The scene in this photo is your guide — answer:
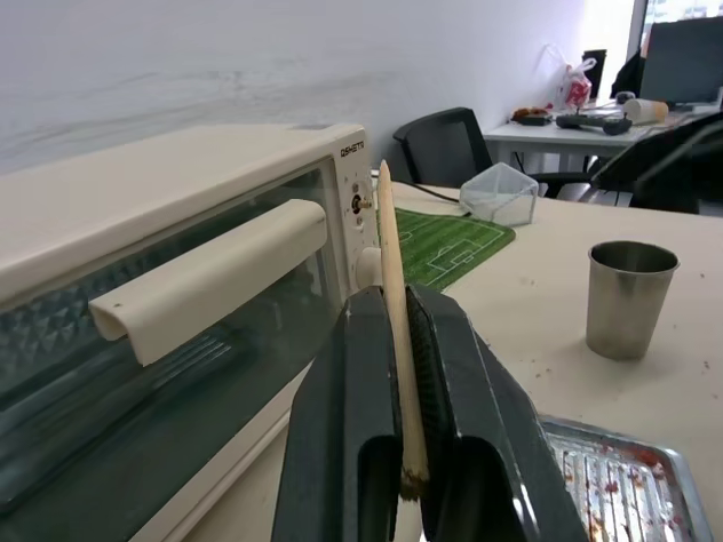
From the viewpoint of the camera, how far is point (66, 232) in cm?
17.2

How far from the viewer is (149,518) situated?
0.224m

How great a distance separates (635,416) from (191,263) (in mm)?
301

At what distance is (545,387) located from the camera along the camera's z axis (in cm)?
34.6

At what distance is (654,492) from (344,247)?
0.244m

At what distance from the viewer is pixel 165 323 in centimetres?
17.3

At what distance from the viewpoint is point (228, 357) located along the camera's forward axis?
0.303 metres

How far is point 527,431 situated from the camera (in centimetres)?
6.1

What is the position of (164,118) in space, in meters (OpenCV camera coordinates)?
(-0.286, -0.220, 0.647)

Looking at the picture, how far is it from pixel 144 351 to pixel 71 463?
94 mm

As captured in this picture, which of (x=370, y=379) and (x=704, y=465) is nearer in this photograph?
(x=370, y=379)

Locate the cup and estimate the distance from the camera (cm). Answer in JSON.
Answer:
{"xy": [632, 297], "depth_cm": 33.7}

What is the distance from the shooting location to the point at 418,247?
596mm

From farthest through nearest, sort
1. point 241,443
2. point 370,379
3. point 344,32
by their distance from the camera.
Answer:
point 344,32, point 241,443, point 370,379

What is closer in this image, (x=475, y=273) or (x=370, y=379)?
(x=370, y=379)

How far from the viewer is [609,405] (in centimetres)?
32.0

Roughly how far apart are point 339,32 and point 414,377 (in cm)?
93.6

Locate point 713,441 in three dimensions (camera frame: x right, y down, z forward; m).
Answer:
(0.219, 0.107, 0.280)
